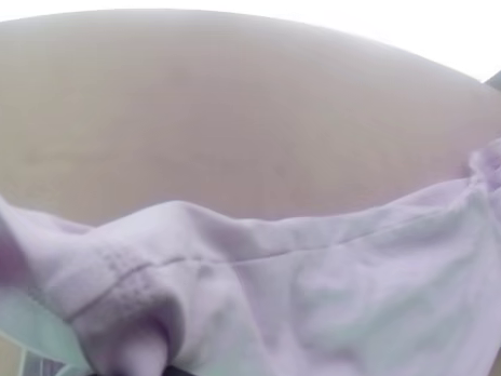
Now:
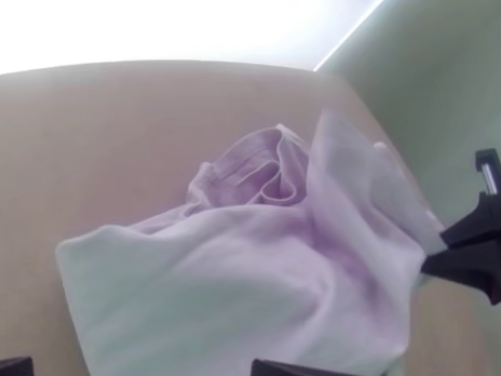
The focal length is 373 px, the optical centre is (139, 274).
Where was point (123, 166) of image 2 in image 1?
[429, 135]
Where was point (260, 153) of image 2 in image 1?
out of view
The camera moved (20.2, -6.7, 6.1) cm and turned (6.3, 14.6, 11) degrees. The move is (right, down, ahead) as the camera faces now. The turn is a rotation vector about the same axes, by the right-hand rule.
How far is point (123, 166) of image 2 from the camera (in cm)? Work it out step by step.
In image 1: (429, 135)
Lens distortion: too large to triangulate
Depth ~ 29.8 cm
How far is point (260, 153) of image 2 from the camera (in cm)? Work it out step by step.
In image 1: out of view, so can't triangulate
Depth ~ 28.7 cm
